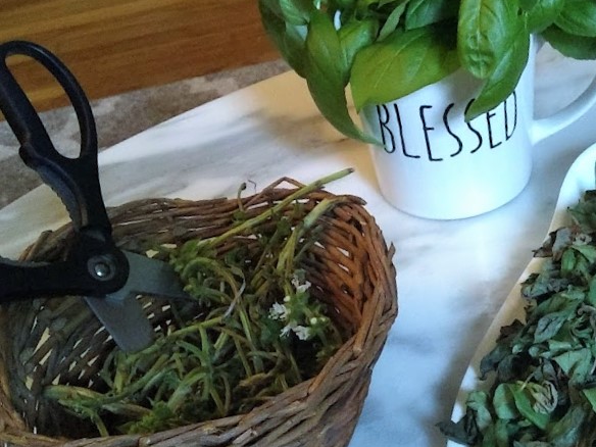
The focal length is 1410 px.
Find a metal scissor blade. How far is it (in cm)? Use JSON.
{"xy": [129, 305], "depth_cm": 70.2}
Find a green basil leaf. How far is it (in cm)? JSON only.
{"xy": [329, 76], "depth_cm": 71.1}
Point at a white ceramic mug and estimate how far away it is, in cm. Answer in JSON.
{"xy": [460, 147], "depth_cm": 77.0}
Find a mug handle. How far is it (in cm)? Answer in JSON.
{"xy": [573, 106], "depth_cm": 82.1}
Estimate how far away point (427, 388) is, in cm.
72.5
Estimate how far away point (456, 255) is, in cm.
79.8
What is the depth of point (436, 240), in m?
0.81
